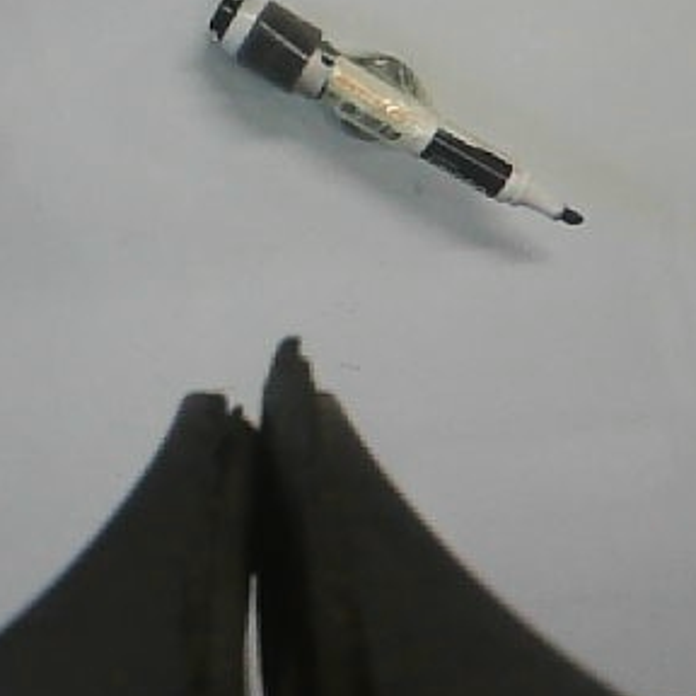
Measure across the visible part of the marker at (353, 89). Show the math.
True size ≈ 13.7 cm
Endpoints: (218, 9), (577, 224)
Apparent size = √((577 − 218)² + (224 − 9)²) = 418 px
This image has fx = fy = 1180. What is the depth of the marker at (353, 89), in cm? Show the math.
Depth = focal length × true size ÷ apparent size = 1180 × 13.7 ÷ 418 = 38.7 cm
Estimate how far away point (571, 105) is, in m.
0.406
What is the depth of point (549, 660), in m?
0.074
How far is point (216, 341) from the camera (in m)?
0.428
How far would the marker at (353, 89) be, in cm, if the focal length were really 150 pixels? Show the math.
Depth = focal length × true size ÷ apparent size = 150 × 13.7 ÷ 418 = 4.9 cm
